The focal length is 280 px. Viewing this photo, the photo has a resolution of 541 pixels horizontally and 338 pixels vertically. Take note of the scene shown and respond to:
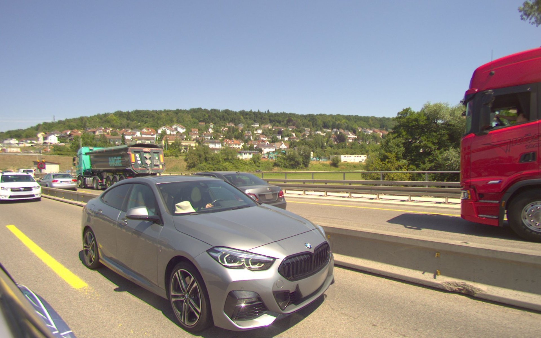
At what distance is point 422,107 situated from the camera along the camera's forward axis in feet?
161

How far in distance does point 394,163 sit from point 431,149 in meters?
6.94

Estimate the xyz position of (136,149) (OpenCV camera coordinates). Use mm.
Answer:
(-8710, -1246, 18921)

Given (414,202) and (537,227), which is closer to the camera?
(537,227)

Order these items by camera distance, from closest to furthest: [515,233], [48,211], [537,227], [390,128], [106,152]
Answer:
[537,227], [515,233], [48,211], [106,152], [390,128]

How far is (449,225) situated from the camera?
7.21 m

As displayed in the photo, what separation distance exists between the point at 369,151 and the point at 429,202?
36160 millimetres

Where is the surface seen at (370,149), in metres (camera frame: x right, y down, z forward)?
(17.03, -3.00, 45.71)

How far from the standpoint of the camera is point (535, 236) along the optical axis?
5851mm

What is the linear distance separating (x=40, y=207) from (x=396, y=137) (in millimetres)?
48565

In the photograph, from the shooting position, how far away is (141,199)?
529 centimetres

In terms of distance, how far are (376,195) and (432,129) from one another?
1634 inches

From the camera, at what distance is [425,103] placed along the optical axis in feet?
160

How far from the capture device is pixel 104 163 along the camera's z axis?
21353 mm

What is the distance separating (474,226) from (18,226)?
12.4 metres

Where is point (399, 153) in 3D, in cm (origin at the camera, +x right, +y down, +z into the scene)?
(2108, -230, 4439)

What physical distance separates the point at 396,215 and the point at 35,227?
34.3 feet

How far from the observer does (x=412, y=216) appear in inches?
344

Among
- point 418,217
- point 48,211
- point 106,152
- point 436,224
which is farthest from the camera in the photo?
point 106,152

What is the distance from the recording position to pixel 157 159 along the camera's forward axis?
779 inches

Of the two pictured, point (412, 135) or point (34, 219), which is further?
point (412, 135)

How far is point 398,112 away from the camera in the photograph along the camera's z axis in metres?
48.6

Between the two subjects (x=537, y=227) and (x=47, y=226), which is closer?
(x=537, y=227)
